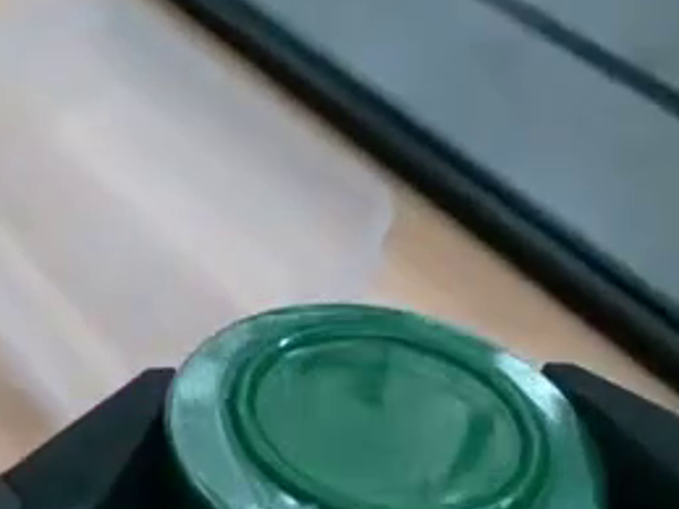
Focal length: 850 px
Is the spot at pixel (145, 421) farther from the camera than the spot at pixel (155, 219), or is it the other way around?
the spot at pixel (155, 219)
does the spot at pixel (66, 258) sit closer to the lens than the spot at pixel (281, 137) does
yes
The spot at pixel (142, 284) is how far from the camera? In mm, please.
336 millimeters
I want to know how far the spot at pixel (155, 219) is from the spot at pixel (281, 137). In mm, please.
75 millimeters
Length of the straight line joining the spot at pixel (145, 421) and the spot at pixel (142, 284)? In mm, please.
254 millimeters
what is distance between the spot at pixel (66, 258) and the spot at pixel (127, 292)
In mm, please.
31 millimeters
